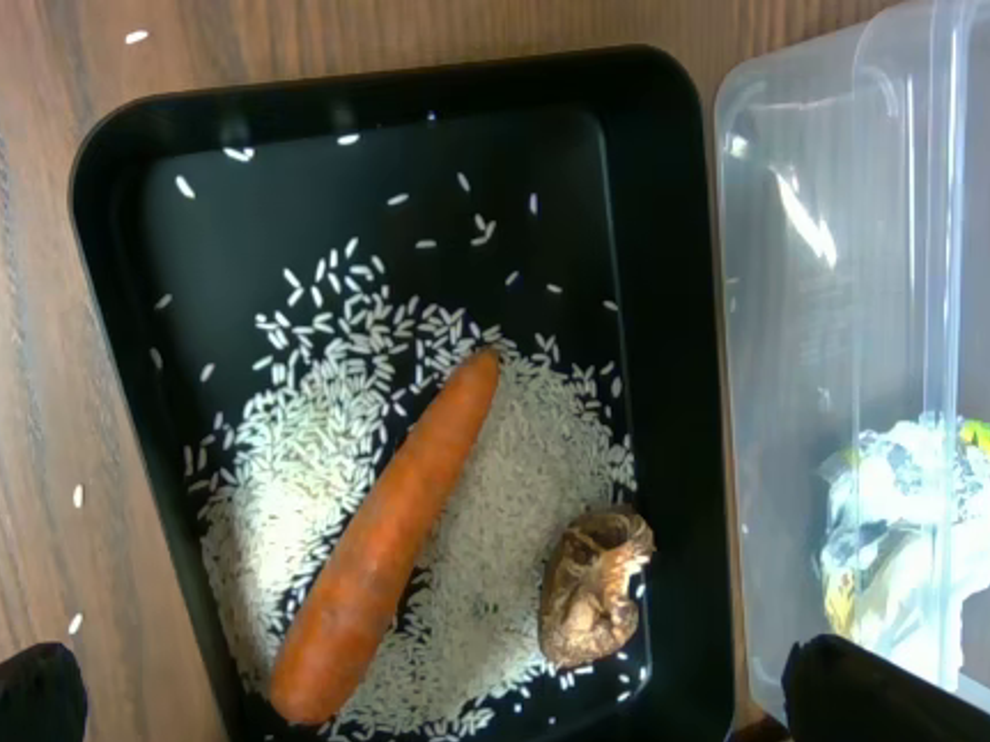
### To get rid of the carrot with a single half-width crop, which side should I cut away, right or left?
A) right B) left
B

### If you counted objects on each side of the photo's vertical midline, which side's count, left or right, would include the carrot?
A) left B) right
A

